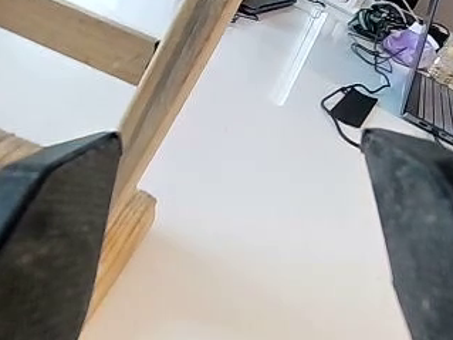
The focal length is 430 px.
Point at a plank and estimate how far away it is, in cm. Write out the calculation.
Pixel: (78, 34)
Edge pixels: (41, 45), (60, 0)
Size in pixels = √((60 - 41)² + (45 - 0)²) = 49 px
Physical size ≈ 2.1 cm
Depth = focal length · physical size / size in pixels = 430 · 2.1 / 49 = 18.4 cm
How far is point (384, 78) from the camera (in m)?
0.751
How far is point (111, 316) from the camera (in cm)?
21.8
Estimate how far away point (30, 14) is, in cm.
18.5
